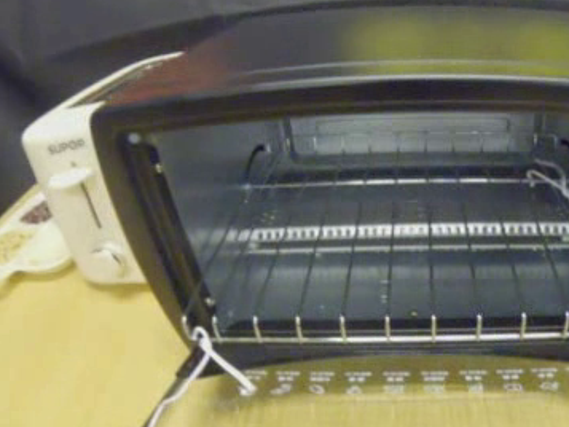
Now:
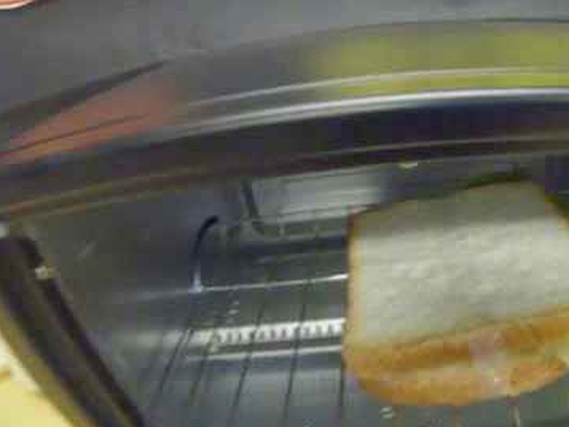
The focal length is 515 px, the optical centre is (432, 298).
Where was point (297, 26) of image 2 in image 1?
out of view
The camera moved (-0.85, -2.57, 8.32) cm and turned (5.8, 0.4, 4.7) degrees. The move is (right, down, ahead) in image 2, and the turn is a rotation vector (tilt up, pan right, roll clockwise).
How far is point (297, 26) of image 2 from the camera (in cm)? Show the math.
Match in image 1: out of view, so can't triangulate
Depth by eye ≈ 45.3 cm
